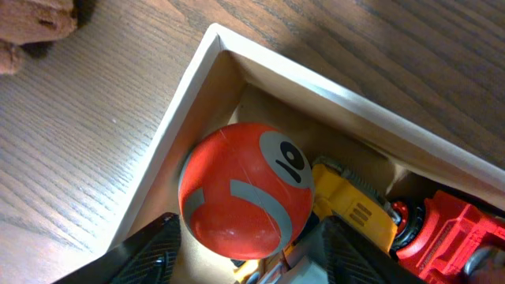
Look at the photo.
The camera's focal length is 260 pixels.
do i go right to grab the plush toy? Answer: no
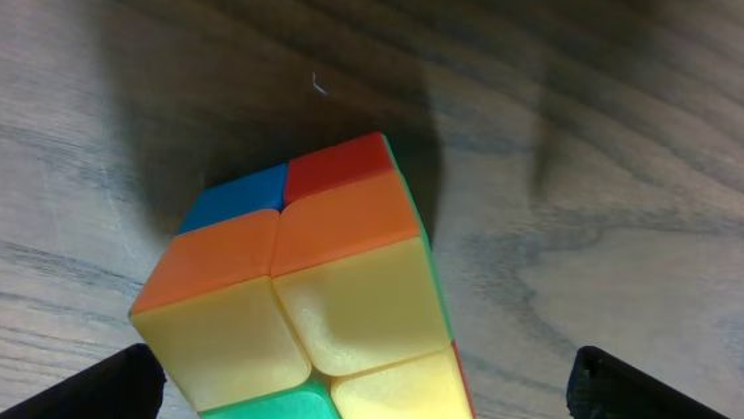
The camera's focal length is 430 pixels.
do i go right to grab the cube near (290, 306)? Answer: no
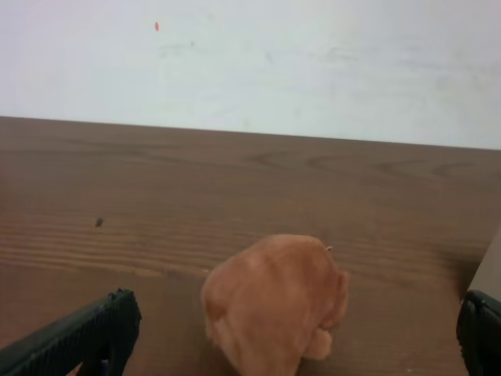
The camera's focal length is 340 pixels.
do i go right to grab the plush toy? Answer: no
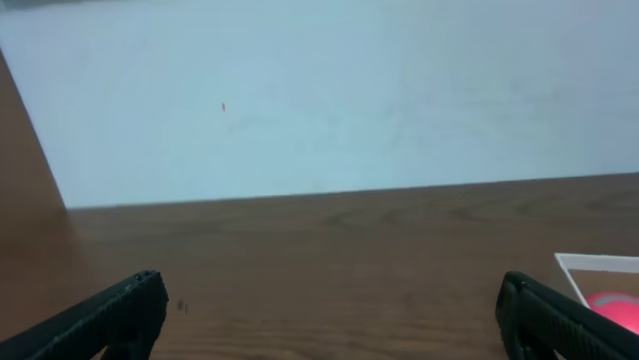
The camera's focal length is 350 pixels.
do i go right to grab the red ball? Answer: yes
